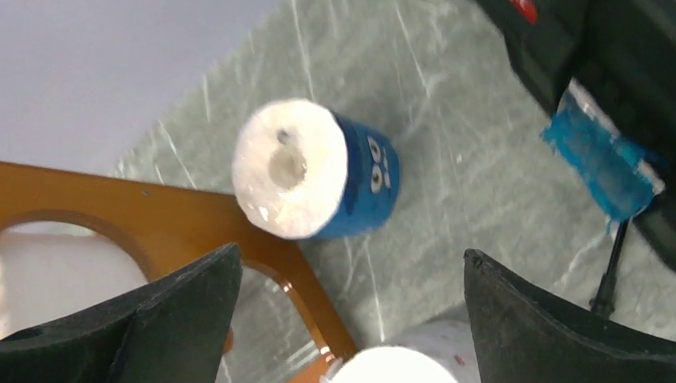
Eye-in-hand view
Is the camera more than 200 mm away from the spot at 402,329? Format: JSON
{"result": true}
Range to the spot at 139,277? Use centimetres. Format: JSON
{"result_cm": 29.8}
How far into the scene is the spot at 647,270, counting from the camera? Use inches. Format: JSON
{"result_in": 11.5}
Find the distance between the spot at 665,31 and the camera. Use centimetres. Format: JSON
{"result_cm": 13.7}
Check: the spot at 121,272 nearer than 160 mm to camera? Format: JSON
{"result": false}
